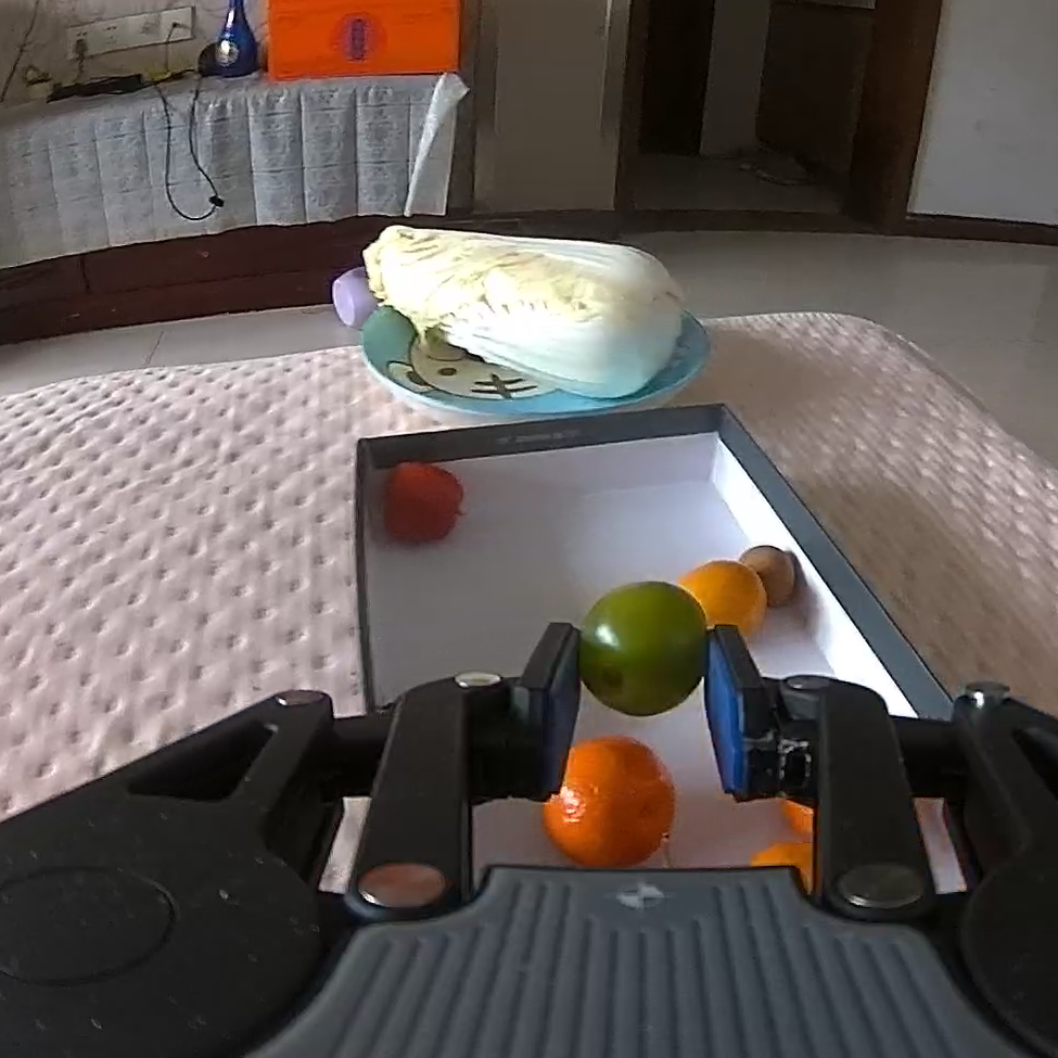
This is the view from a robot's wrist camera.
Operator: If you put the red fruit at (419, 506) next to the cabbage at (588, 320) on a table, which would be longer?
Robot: the cabbage
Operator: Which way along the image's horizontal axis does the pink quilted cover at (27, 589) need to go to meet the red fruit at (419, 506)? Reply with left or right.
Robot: right
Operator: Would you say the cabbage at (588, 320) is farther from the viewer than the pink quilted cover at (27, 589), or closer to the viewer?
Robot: farther
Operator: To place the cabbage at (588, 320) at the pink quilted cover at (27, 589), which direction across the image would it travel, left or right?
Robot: left
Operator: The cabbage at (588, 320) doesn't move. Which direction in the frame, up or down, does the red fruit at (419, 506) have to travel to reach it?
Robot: up
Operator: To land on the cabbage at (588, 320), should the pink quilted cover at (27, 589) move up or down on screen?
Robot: up
